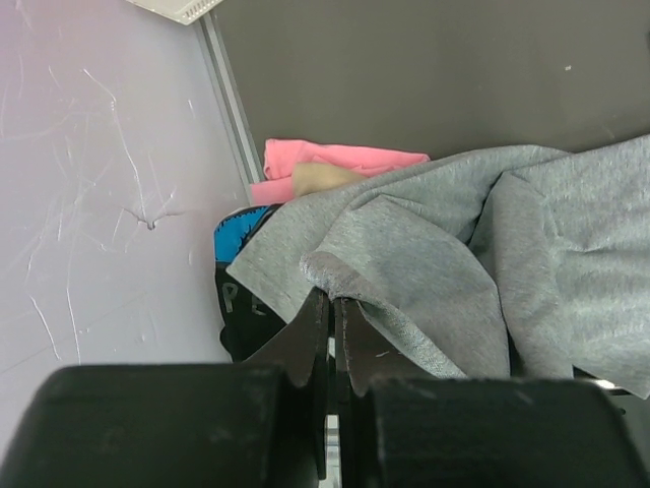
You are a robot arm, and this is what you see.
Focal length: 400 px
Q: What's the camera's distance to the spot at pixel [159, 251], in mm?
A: 410 millimetres.
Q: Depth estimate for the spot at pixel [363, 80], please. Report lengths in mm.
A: 395 millimetres.
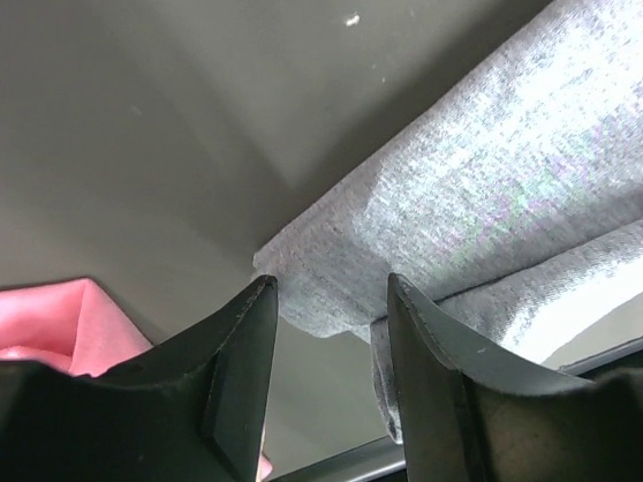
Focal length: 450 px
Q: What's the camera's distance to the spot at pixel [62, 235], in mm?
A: 158 millimetres.
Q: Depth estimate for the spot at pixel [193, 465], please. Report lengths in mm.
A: 68 millimetres.
